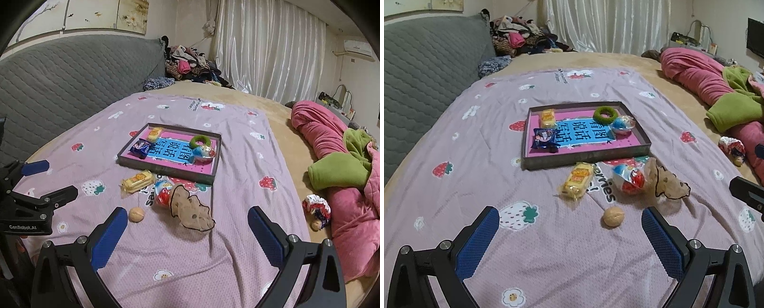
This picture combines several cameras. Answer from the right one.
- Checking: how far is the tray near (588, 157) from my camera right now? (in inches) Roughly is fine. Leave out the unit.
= 15
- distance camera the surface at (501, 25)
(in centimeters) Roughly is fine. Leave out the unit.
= 141
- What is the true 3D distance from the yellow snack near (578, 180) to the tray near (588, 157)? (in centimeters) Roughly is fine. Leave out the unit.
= 8
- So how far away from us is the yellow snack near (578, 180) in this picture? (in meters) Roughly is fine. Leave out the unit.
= 0.31
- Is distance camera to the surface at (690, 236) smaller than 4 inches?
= No.
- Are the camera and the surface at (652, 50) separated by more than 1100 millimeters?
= Yes.
